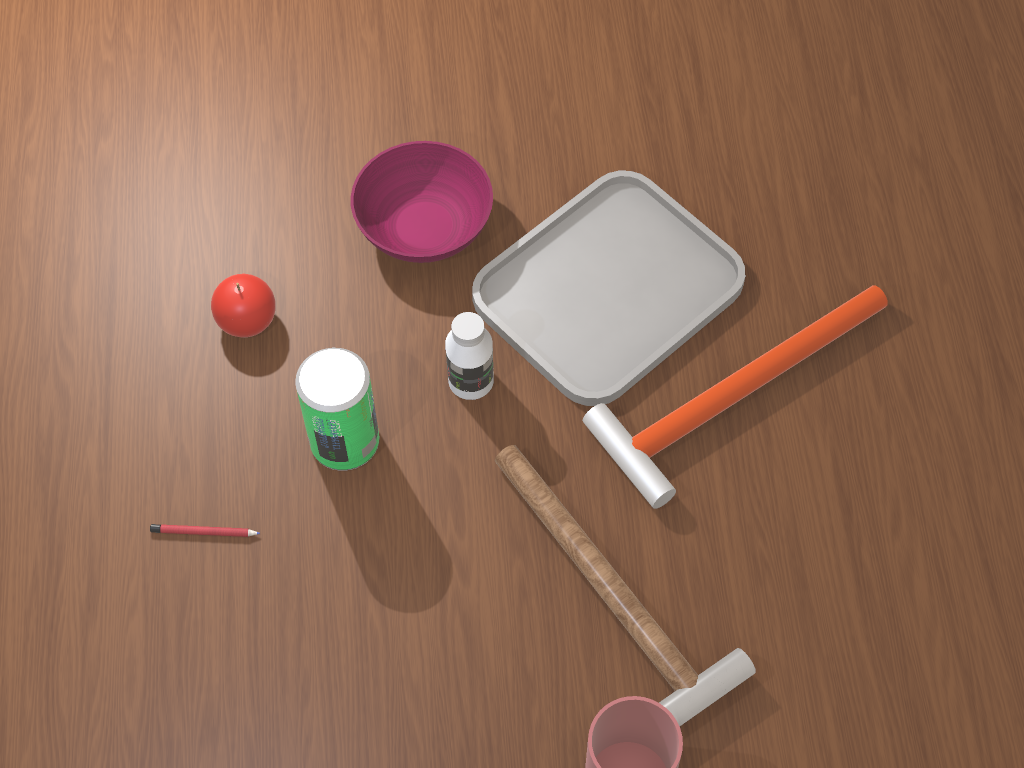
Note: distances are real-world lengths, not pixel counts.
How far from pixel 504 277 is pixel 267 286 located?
0.772 feet

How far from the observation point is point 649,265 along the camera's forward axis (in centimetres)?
172.0

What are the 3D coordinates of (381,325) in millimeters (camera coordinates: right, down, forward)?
(-129, -58, 1691)

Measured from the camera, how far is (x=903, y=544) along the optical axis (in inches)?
61.80

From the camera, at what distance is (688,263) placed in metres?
1.72

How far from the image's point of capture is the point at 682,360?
1668mm

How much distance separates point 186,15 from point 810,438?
0.83 meters

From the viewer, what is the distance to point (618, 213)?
5.747 ft

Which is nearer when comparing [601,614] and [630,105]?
[601,614]

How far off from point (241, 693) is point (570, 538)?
0.32 meters

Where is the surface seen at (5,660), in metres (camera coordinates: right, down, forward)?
(-0.449, 0.245, 1.522)

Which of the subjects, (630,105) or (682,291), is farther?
(630,105)

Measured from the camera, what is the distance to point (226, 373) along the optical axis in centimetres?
166.6

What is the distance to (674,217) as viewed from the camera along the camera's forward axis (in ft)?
5.74

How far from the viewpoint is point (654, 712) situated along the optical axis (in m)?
1.39

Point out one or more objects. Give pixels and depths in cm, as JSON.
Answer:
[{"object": "bottle", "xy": [469, 357], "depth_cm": 158.5}]

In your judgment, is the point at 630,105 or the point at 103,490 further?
the point at 630,105

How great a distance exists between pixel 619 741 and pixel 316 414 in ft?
1.27
